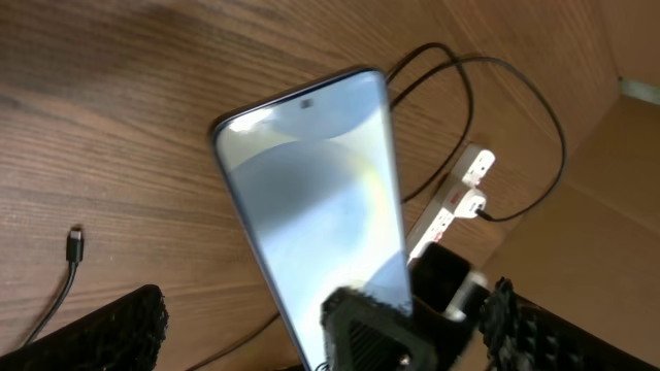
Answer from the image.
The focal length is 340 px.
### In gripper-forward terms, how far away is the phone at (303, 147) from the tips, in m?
roughly 0.05m

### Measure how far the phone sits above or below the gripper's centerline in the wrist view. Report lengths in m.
0.03m up

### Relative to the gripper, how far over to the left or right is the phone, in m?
0.01m to the left

